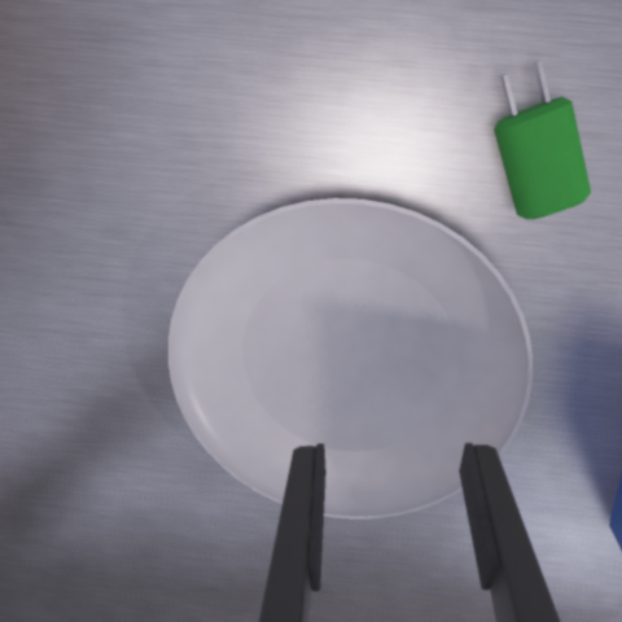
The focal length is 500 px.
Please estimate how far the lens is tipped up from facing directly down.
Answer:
approximately 25 deg
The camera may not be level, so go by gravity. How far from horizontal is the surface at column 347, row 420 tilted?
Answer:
approximately 0 deg
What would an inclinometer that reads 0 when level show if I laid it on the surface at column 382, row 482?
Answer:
approximately 25 deg
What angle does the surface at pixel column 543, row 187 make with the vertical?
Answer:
approximately 88 deg
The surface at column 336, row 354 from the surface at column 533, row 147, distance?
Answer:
approximately 13 centimeters
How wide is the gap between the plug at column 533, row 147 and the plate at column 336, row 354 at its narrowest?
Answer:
approximately 2 centimeters
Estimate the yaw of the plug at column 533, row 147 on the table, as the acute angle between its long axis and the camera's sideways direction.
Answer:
approximately 67 deg
